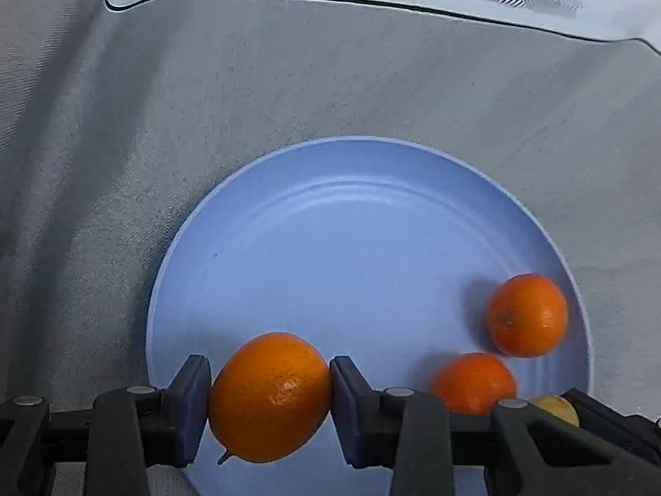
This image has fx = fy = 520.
Would the bigger orange @ <272, 393> go between two walls 2.9 inches apart? Answer yes or no. Answer: Yes
Estimate, in the real 3D scene, the distance from the bigger orange @ <272, 393> to the blue plate @ <373, 248>. Use inches. Answer: It comes to 4.8 inches.
